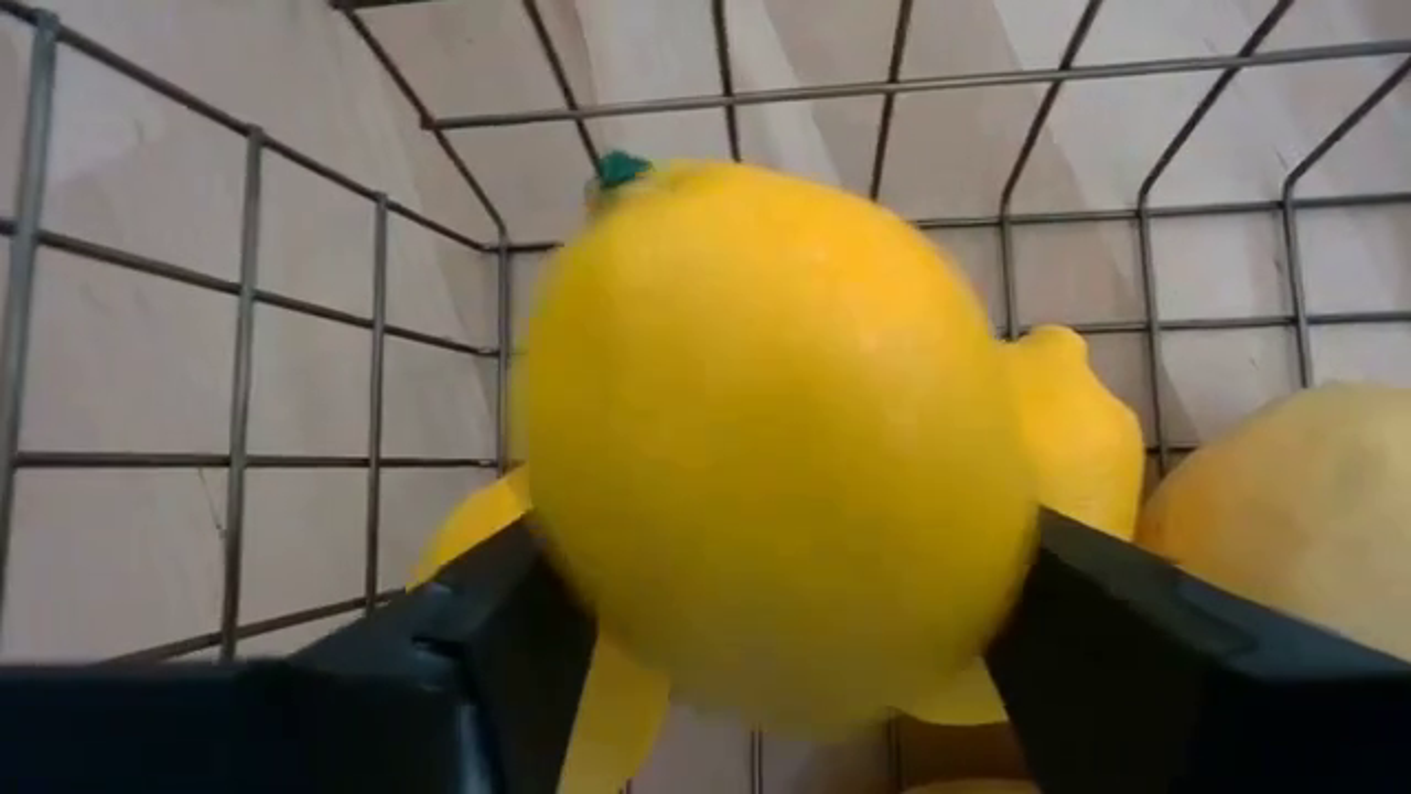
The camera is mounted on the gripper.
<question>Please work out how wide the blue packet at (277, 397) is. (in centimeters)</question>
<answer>I can't see the blue packet here.</answer>
